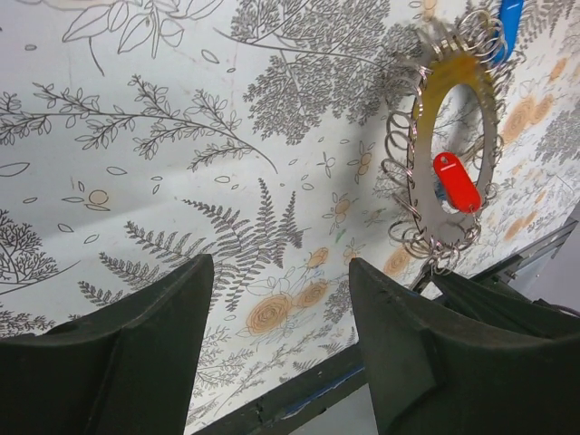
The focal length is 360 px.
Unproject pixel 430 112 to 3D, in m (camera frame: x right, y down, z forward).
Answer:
(0.085, -0.063, 0.205)

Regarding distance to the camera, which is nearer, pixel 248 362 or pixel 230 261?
pixel 230 261

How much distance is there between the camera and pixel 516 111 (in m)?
0.319

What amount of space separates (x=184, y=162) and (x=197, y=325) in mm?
79

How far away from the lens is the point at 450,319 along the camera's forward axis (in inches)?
3.22

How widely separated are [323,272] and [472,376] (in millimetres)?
229

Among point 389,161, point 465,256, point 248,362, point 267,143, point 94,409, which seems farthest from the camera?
point 465,256

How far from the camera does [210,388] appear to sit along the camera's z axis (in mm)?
280

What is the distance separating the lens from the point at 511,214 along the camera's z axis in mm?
458

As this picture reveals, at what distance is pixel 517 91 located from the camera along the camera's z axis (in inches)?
11.91

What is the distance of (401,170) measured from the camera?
268 mm

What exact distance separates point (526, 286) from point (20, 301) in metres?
0.870

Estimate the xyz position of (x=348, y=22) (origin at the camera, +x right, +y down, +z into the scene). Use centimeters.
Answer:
(3.3, -9.9, 17.6)

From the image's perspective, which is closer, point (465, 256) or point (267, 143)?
point (267, 143)

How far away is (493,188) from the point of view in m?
0.381

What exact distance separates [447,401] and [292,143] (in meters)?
0.156

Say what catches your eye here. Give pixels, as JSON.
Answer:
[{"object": "keyring", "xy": [421, 135]}]

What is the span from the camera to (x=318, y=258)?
269 millimetres
